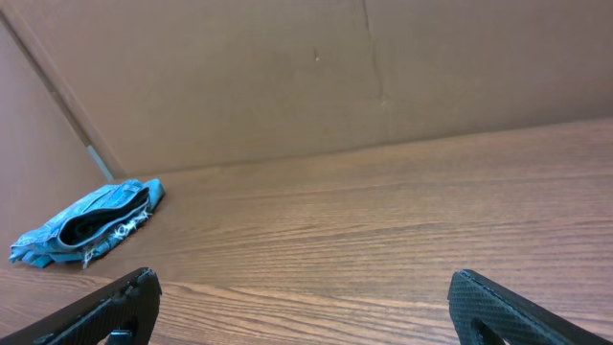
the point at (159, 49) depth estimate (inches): 26.1
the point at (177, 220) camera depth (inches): 23.3
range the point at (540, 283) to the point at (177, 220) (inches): 21.8
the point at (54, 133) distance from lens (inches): 35.3
